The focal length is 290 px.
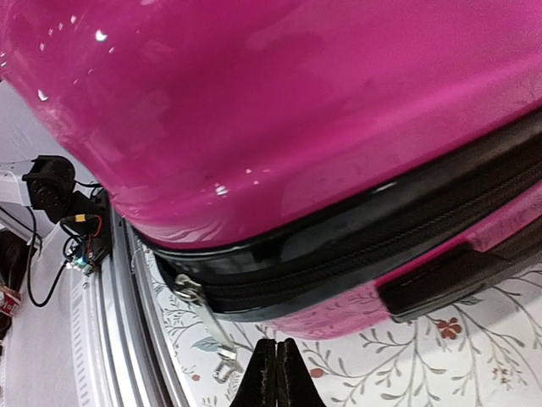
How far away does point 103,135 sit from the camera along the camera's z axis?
52 millimetres

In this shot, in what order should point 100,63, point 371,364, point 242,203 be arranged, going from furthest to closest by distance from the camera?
point 371,364 → point 242,203 → point 100,63

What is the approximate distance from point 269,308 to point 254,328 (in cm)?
13.7

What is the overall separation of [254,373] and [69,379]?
37.3 cm

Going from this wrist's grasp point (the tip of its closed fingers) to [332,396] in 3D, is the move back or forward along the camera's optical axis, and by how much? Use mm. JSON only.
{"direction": "forward", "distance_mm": 62}

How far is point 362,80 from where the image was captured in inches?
2.03

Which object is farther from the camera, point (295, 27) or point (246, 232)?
point (246, 232)

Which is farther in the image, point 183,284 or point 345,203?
point 183,284

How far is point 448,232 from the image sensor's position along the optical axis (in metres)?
0.080

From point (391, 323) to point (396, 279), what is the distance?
0.269 ft

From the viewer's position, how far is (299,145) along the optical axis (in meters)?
0.058

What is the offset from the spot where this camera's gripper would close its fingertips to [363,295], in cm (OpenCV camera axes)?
(3.7, -1.3, 2.0)

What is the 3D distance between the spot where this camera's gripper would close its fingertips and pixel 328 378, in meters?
0.101

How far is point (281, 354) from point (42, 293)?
22.94 inches

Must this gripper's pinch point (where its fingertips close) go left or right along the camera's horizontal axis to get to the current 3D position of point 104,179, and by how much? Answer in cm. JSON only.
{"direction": "left", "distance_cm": 4.3}

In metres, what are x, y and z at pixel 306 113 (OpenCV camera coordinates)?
(0.007, -0.018, 0.055)

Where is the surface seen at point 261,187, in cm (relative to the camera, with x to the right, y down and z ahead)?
(-0.2, -0.3, 6.1)

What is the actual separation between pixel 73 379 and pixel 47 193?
263 millimetres

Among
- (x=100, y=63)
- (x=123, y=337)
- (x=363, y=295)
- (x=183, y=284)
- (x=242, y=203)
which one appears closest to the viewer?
(x=100, y=63)

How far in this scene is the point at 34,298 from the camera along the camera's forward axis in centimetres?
43.5

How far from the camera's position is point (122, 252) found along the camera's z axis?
36.4 centimetres

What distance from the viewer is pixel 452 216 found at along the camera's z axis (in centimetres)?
7.7

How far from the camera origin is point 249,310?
91 millimetres

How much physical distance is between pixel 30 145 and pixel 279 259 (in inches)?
27.52

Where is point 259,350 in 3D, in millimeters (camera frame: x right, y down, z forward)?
(-4, 46, 82)

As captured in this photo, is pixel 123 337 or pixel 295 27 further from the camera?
pixel 123 337

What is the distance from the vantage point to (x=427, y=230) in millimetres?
78
